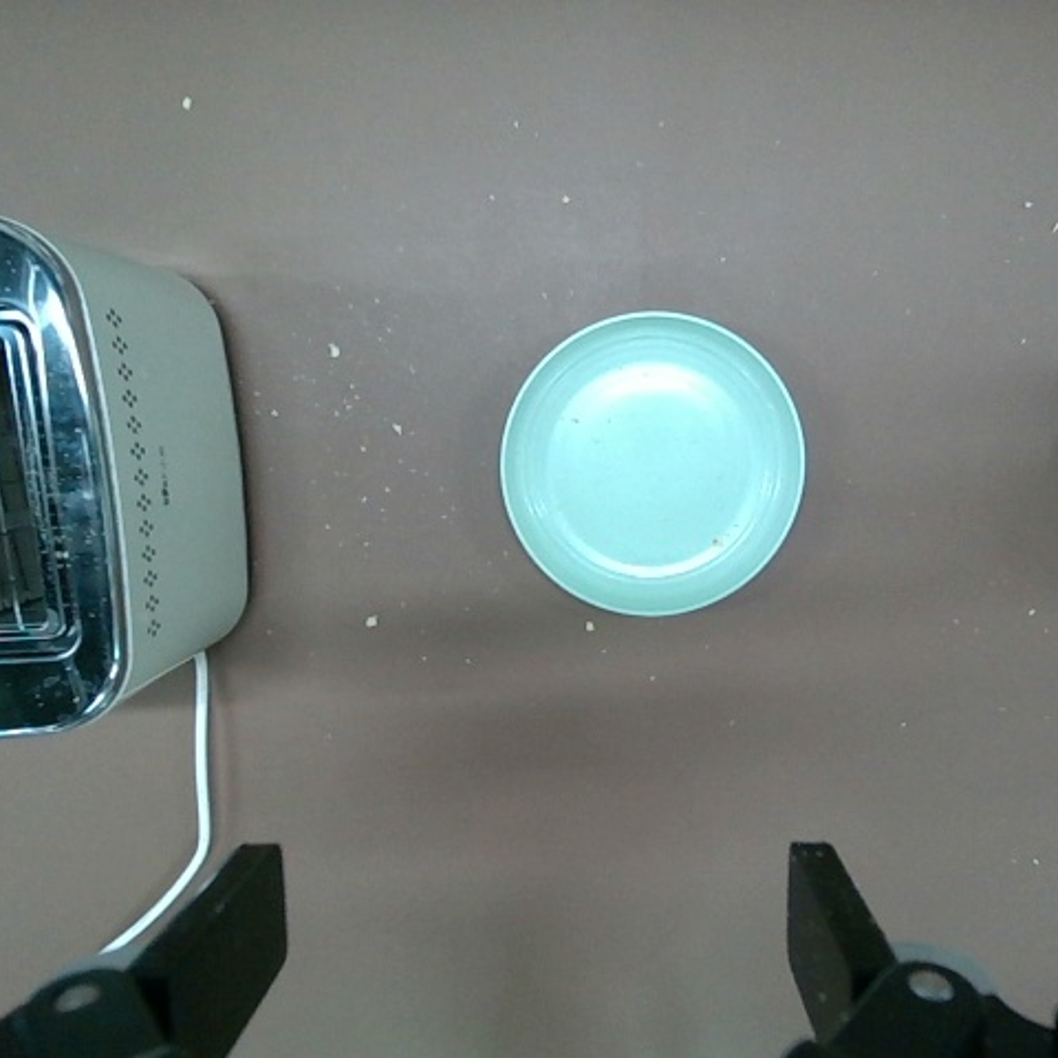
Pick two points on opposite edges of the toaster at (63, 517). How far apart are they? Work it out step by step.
Real span ≈ 23.3 cm
Edges: (63, 241), (63, 728)
Apparent span = 728 - 241 = 487 px
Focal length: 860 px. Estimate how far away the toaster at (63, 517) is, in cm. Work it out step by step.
Depth = focal length · real span / apparent span = 860 · 23.3 / 487 = 41.1 cm
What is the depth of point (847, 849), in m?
0.623
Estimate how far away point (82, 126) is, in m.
0.540
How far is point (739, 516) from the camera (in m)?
0.578
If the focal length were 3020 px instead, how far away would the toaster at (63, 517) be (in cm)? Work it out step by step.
Depth = focal length · real span / apparent span = 3020 · 23.3 / 487 = 144.5 cm
